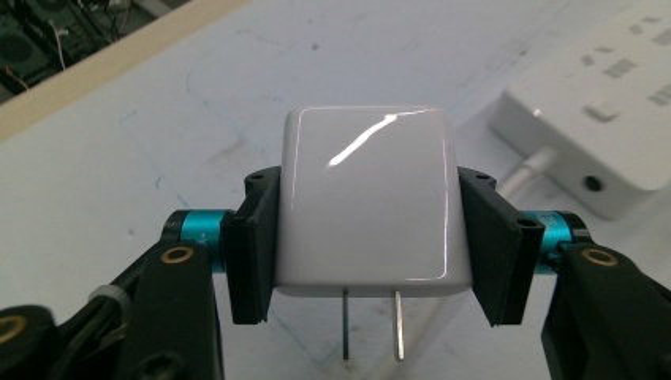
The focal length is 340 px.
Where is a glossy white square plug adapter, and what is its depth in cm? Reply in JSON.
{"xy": [374, 231], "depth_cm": 9.0}
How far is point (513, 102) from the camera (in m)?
0.183
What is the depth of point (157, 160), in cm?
22.0
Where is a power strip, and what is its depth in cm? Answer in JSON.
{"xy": [586, 106], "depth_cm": 17.4}
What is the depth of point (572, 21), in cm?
25.1
